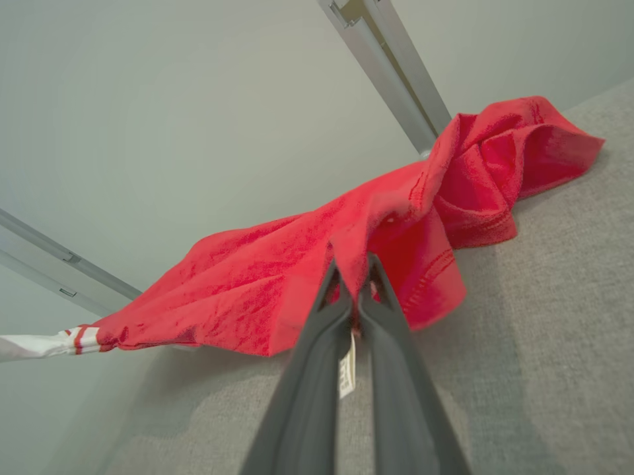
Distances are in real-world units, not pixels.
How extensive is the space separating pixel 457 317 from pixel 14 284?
1.050 meters

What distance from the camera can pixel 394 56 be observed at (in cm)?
46.4

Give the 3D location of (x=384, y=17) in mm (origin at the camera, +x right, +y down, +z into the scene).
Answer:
(92, -302, 433)

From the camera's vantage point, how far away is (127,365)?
49.5 cm

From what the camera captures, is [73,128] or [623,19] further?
[73,128]

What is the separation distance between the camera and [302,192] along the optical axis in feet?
2.211

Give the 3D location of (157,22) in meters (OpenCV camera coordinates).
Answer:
(-0.241, -0.326, 0.501)

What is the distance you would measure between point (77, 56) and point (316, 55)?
0.415 meters

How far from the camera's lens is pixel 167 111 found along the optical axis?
607 mm

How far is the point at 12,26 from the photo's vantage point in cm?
54.9

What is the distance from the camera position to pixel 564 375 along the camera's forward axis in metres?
0.122

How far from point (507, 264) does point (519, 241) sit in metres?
0.016

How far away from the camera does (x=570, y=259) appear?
0.494 ft

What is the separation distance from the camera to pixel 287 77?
1.696 ft

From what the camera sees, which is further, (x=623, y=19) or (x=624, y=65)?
(x=624, y=65)

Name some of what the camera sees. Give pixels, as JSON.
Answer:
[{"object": "red garment", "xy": [292, 270]}]

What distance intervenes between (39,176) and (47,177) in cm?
1.9
